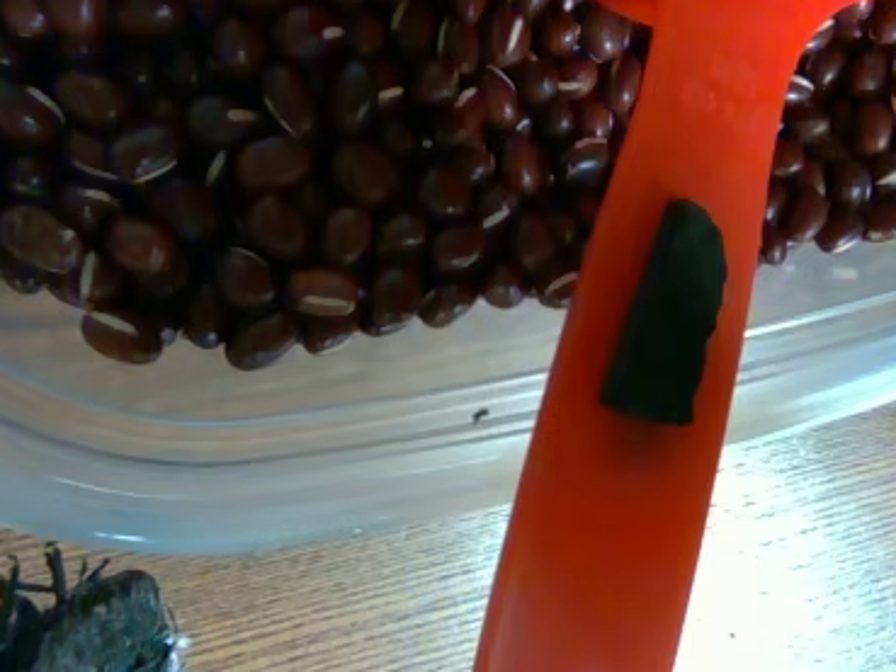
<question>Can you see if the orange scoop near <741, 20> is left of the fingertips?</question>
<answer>no</answer>
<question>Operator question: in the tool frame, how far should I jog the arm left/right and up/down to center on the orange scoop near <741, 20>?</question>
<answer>right by 0.017 m, up by 0.067 m</answer>
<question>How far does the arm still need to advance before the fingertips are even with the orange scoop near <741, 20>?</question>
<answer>~0.005 m</answer>
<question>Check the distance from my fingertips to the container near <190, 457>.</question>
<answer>~0.046 m</answer>
